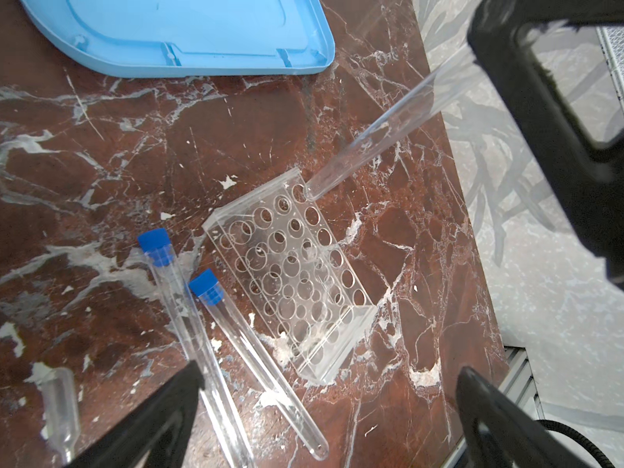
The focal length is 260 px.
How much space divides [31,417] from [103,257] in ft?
0.245

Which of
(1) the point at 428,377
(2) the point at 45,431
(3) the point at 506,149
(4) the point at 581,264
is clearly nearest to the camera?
(2) the point at 45,431

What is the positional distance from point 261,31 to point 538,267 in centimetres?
52.9

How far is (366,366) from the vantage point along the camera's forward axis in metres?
0.252

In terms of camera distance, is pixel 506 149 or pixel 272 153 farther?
pixel 506 149

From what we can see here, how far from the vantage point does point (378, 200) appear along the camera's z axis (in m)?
0.310

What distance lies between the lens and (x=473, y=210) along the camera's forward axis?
0.503m

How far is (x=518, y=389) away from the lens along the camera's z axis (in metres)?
0.420

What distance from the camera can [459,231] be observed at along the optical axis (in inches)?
16.14

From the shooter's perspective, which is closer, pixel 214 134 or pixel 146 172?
pixel 146 172

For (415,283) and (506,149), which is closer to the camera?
(415,283)

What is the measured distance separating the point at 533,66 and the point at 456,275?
0.352 m

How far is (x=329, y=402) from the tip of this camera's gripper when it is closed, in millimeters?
153

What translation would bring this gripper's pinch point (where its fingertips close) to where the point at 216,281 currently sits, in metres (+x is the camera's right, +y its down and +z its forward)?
(-0.068, -0.021, 0.086)

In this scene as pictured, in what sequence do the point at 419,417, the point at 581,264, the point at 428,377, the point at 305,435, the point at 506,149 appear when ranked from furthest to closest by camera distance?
1. the point at 506,149
2. the point at 581,264
3. the point at 428,377
4. the point at 419,417
5. the point at 305,435

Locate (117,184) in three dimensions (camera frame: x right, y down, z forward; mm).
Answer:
(-120, -29, 170)

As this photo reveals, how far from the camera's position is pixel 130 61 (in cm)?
18.3

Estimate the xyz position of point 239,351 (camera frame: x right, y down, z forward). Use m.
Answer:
(-0.051, 0.078, 0.190)

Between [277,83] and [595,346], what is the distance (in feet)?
1.900

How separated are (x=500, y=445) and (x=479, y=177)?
0.525 meters

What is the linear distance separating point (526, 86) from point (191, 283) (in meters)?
0.187

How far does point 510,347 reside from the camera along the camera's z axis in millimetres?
487

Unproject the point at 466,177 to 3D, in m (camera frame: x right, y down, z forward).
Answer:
(0.308, -0.105, 0.506)

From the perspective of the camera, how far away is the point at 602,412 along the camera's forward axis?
389 millimetres

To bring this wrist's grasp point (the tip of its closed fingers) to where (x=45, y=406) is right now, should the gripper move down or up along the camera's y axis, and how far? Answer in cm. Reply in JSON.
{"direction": "down", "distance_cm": 2.8}

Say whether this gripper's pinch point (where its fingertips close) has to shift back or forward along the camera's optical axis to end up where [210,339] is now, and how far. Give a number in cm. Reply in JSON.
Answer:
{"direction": "forward", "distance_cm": 8.7}

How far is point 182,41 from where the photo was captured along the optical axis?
20.5 cm
